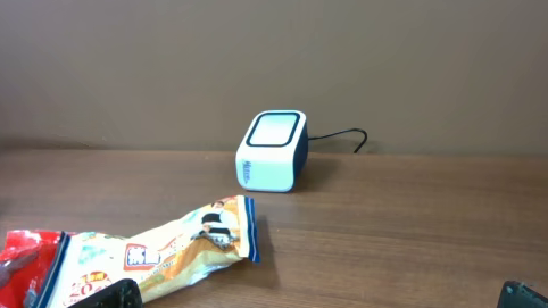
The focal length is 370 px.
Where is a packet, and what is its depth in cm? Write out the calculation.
Location: (169, 256)
Endpoints: (47, 282), (256, 233)
Apparent size = √((256 − 47)² + (282 − 233)²) = 215 px
Real size ≈ 20.6 cm
Distance = focal length × real size ÷ apparent size = 370 × 20.6 ÷ 215 = 35.5 cm
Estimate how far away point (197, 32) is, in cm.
63.0
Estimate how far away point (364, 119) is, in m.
0.620
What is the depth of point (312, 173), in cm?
58.2
